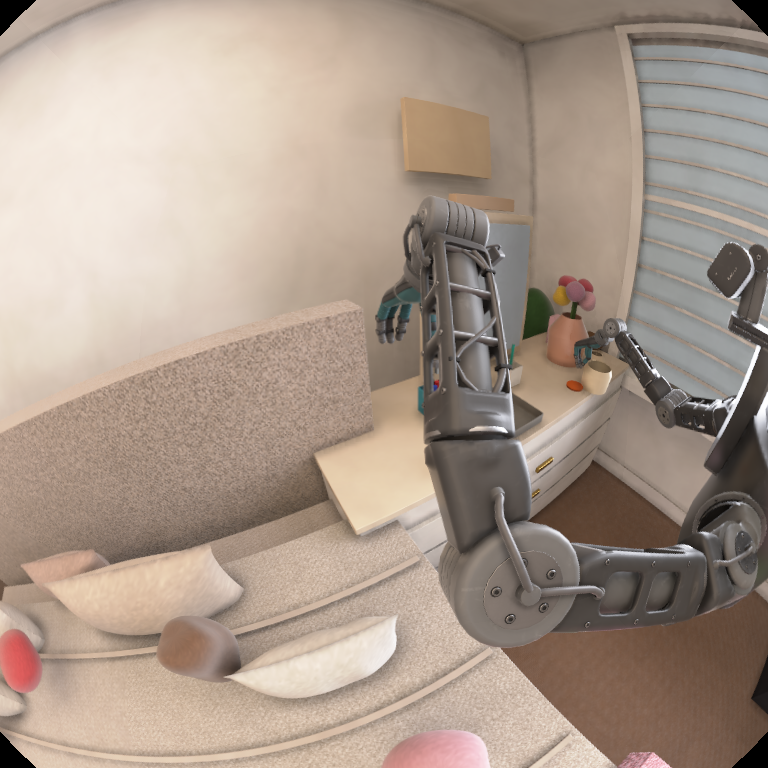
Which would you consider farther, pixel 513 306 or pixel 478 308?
pixel 513 306

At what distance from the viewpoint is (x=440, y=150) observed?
1.088 meters

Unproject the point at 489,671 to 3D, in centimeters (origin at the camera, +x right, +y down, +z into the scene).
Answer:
(20.7, 56.4, 40.2)

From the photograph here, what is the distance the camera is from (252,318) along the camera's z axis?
1.168 metres

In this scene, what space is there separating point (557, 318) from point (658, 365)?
0.645m

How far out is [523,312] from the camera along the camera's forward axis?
126.8 cm

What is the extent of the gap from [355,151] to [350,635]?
4.936 ft

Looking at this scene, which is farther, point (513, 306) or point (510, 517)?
point (513, 306)

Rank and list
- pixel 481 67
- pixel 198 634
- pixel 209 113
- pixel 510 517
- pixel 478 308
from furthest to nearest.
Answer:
1. pixel 481 67
2. pixel 209 113
3. pixel 198 634
4. pixel 478 308
5. pixel 510 517

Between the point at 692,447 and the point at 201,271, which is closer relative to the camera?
the point at 201,271

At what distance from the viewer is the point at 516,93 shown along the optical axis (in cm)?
115.6

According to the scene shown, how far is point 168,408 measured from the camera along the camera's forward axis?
25.03 inches

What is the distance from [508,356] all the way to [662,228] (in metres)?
1.043

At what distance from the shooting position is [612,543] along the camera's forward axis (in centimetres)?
119.9

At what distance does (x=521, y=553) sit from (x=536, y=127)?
7.131ft

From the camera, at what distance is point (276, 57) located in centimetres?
67.2

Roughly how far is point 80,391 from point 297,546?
68.7 cm

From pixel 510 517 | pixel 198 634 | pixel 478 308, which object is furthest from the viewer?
pixel 198 634

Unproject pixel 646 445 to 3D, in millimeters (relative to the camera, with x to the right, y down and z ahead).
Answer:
(1539, 361, 1352)

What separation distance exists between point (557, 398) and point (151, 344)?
5.249 feet

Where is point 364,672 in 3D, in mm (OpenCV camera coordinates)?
(-33, 492, 371)

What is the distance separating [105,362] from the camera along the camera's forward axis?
2.958 feet

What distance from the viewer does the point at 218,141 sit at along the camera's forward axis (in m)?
0.775
